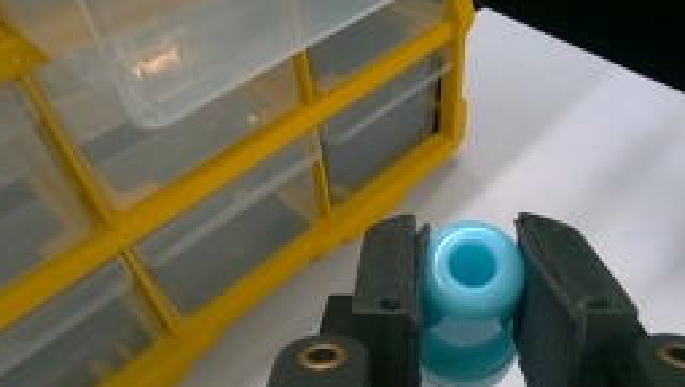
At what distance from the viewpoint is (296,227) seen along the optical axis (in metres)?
0.381

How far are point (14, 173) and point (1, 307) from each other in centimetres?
5.9

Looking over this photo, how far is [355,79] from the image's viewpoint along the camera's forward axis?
1.131ft

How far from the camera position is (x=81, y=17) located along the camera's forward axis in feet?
0.488

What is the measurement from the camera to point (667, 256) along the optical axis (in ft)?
1.248

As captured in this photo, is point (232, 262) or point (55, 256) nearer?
point (55, 256)

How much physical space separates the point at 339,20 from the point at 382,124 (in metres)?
0.198

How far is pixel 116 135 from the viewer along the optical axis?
25.9 cm

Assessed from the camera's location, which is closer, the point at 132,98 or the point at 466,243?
the point at 466,243

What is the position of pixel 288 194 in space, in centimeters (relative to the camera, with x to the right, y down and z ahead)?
(-3.1, 0.1, 36.0)

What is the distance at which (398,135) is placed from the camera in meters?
0.417

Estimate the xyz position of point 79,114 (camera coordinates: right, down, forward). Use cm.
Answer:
(-10.2, -3.0, 24.1)

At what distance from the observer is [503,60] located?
554 mm

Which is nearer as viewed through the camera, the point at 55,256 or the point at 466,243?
the point at 466,243

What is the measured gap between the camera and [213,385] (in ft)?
1.130

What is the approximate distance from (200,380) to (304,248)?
10.1cm
